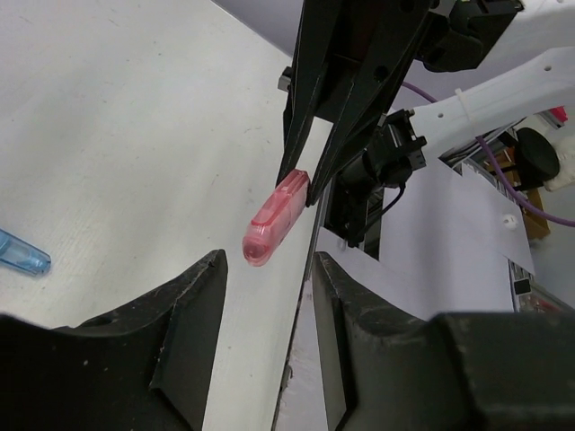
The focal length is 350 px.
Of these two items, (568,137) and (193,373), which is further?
(568,137)

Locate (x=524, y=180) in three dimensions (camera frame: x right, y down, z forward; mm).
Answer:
(1192, -186, 1709)

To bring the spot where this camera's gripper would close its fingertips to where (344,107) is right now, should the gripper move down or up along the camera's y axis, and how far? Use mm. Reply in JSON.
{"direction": "up", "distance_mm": 78}

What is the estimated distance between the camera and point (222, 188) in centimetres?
45.8

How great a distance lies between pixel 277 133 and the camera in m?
0.557

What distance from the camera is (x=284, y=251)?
0.466 meters

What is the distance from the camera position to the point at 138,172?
0.404 meters

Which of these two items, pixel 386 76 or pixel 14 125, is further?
pixel 14 125

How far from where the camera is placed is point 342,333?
0.083 meters

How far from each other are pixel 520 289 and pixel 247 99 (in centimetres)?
68.6

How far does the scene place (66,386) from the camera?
0.163ft

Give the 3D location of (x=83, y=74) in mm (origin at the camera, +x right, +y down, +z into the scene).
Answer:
(-238, -174, 419)

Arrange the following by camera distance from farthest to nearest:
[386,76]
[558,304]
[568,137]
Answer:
[568,137], [558,304], [386,76]

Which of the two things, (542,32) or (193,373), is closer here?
(193,373)

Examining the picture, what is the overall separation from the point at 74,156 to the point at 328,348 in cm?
36.8

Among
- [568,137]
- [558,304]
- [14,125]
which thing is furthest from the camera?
[568,137]

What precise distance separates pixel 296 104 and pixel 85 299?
0.265 metres

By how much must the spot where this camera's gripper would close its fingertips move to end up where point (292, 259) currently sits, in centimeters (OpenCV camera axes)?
(2.1, 3.7, 31.9)

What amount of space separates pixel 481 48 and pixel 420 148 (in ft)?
0.627

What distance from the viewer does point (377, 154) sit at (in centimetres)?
48.9

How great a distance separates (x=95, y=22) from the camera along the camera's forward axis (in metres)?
0.462

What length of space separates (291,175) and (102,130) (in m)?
0.306

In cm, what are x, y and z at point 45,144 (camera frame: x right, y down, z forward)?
(-24.4, -7.8, 36.2)

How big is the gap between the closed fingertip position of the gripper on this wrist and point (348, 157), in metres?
0.104

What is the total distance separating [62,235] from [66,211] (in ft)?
0.086

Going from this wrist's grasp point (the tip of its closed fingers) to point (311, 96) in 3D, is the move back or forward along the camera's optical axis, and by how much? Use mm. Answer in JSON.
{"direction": "forward", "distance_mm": 46}

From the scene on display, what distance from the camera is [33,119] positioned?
0.366 m
